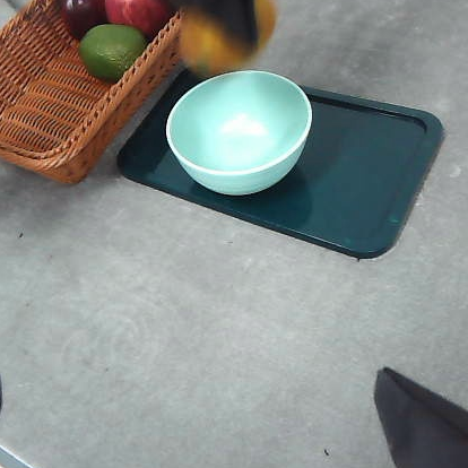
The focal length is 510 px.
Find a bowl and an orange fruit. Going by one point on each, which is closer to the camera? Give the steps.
Bowl: at (237, 129), depth ≈ 47.1 cm
Orange fruit: at (215, 40), depth ≈ 31.4 cm
Compare the depths: 31.4 < 47.1
Closer: orange fruit
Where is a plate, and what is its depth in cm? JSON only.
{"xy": [360, 185], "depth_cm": 43.1}
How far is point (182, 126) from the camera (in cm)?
44.2
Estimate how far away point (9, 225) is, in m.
0.48
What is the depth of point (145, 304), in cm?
41.1
